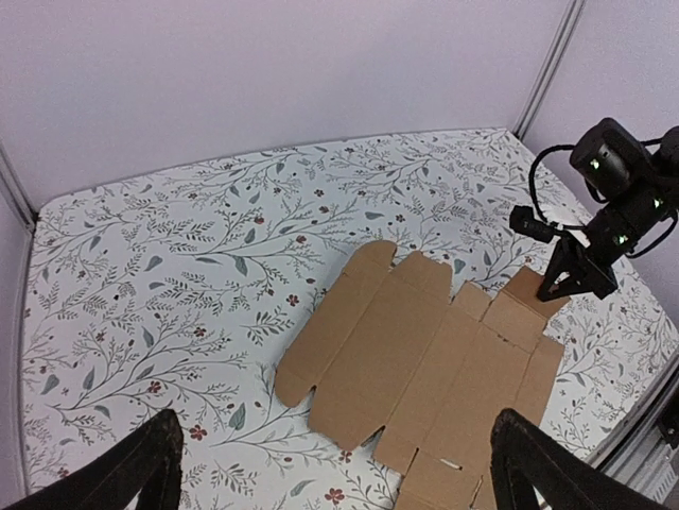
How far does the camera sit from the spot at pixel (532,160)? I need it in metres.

0.798

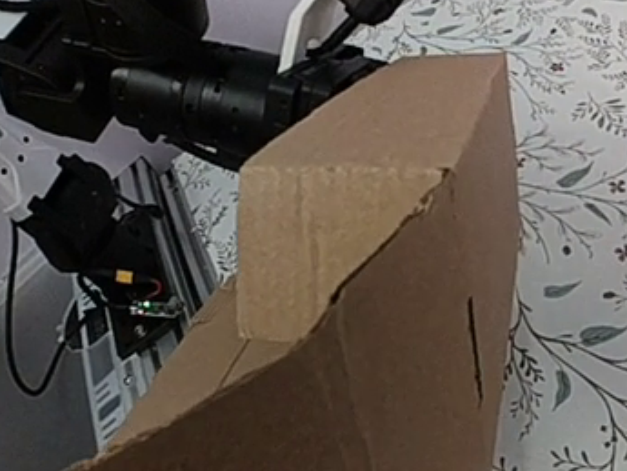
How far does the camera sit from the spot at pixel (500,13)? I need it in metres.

0.633

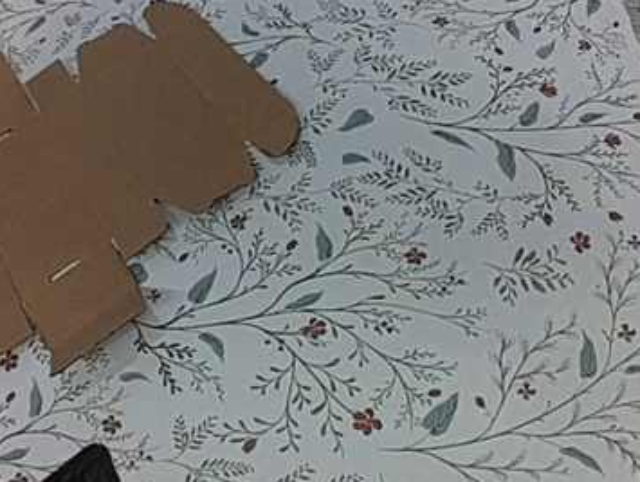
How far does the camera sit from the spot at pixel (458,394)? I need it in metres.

0.400

